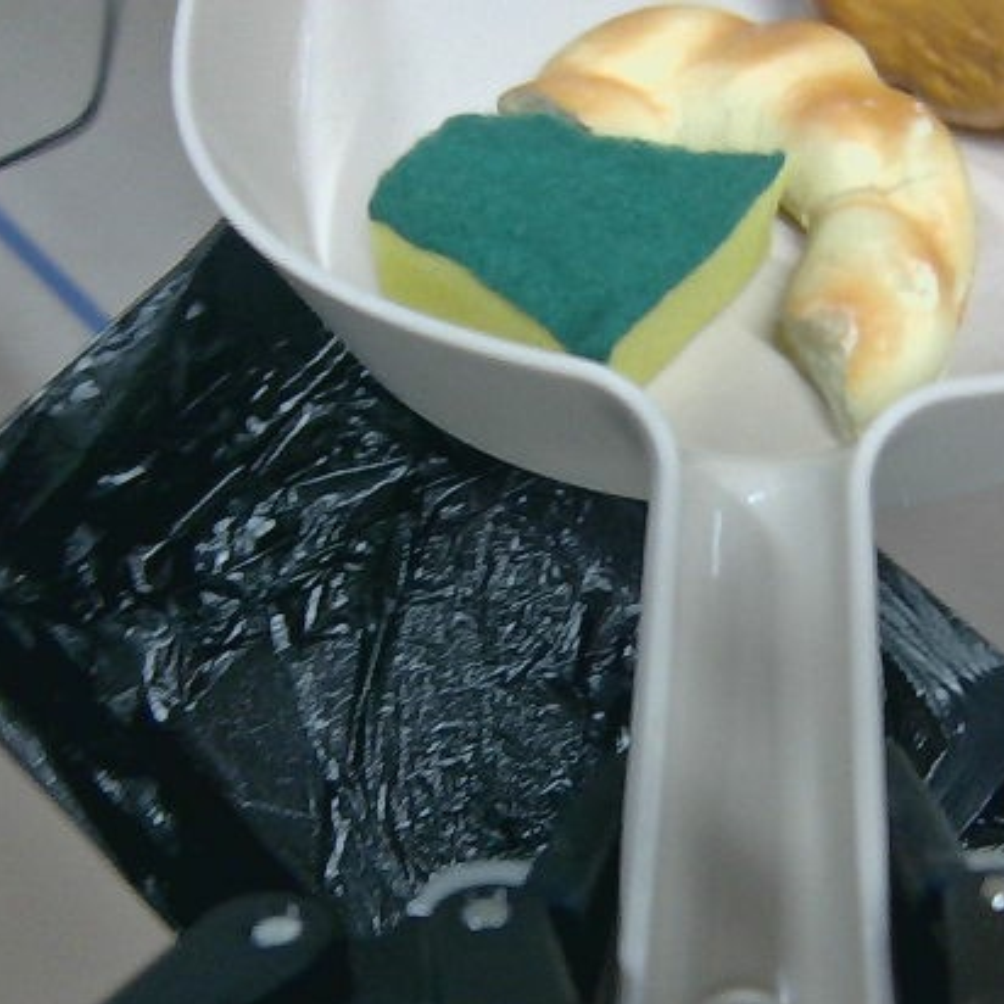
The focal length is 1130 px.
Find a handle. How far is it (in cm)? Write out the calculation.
Location: (754, 829)
Endpoints: (627, 806), (883, 806)
Size in the image = 883 - 627 = 256 px
True size ≈ 3.0 cm
Depth = focal length * true size / size in the image = 1130 * 3.0 / 256 = 13.2 cm
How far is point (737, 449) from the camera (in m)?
0.198
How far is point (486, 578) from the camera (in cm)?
38.2
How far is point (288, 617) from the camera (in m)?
0.378
